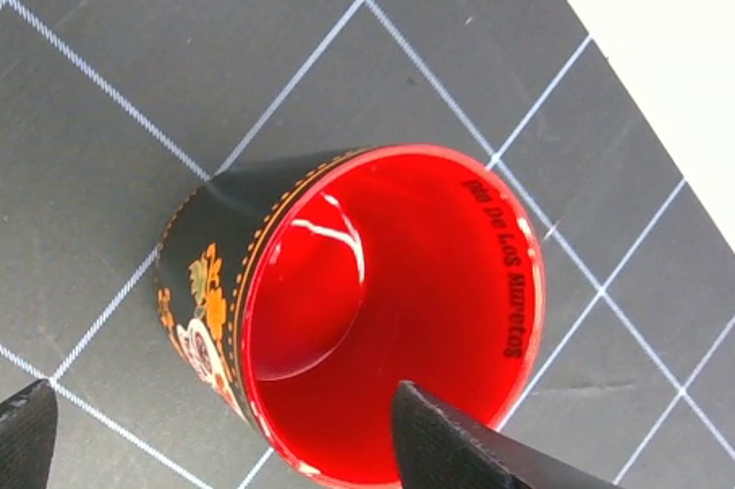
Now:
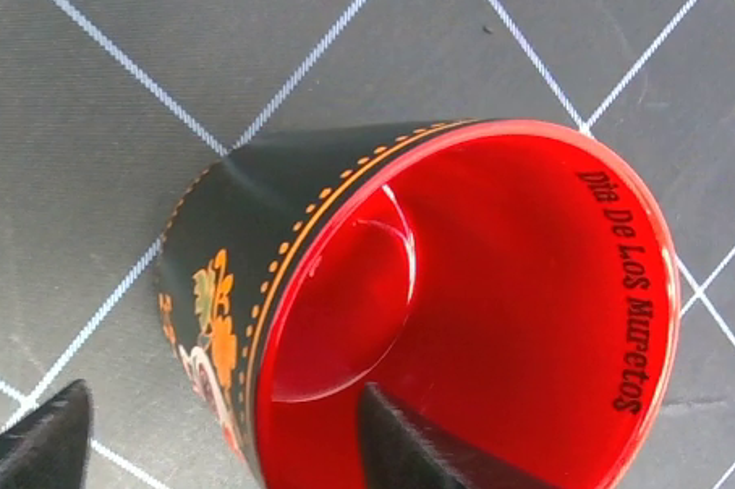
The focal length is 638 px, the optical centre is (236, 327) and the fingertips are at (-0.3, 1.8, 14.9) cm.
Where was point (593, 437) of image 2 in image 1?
[491, 380]
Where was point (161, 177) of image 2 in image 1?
[158, 198]
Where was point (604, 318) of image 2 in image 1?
[493, 289]
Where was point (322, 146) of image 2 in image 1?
[281, 167]
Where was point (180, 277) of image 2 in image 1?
[176, 273]
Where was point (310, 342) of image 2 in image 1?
[283, 327]
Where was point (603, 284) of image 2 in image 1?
[490, 264]
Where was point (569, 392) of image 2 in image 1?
[474, 348]
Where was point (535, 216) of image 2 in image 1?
[442, 216]
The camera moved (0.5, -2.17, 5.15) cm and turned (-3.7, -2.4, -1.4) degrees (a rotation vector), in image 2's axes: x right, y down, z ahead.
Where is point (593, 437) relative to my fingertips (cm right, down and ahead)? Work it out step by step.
Same point in image 1: (491, 380)
Lens distortion: small
With the camera's turn undone = (491, 380) rotated by (3.7, 2.4, 1.4) degrees = (521, 346)
Shift in y = 346 - 437 = -91 px
Pixels from centre = 346 - 327 = 19 px
Depth = (focal length * move down - pixels from centre * move ahead) / shift = (638 * (-2.17) - 19 * 5.15) / (-91) = (-1384.46 - 97.85) / (-91) = -1482.31 / (-91) = 16.3 cm
Right of the camera = (x - centre x) * depth / focal length = (593 - 236) * 16.3 / 638 = 9.1 cm
Down from the camera = (y - centre y) * depth / focal length = (437 - 327) * 16.3 / 638 = 2.8 cm
From the fingertips = (right, down, depth) - fingertips = (9.1, 2.8, 16.3) - (-0.3, 1.8, 14.9) = (9.4, 1.0, 1.4) cm
Between the fingers? no
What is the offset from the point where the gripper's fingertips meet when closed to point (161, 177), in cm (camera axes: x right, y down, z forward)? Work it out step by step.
Same point in image 1: (158, 198)
Lens distortion: small
With the camera's turn undone = (158, 198) rotated by (3.7, 2.4, 1.4) degrees = (188, 154)
Shift in x = 188 - 161 = 27 px
Pixels from centre = 188 - 236 = -48 px
Depth = (focal length * move right - pixels from centre * move ahead) / shift = (638 * 0.5 - (-48) * 5.15) / 27 = (319 - (-247.2)) / 27 = 566.2 / 27 = 21.0 cm
Right of the camera = (x - centre x) * depth / focal length = (161 - 236) * 21.0 / 638 = -2.5 cm
Down from the camera = (y - centre y) * depth / focal length = (177 - 327) * 21.0 / 638 = -4.9 cm
From the fingertips = (right, down, depth) - fingertips = (-2.5, -4.9, 21.0) - (-0.3, 1.8, 14.9) = (-2.2, -6.7, 6.1) cm
Between the fingers? no
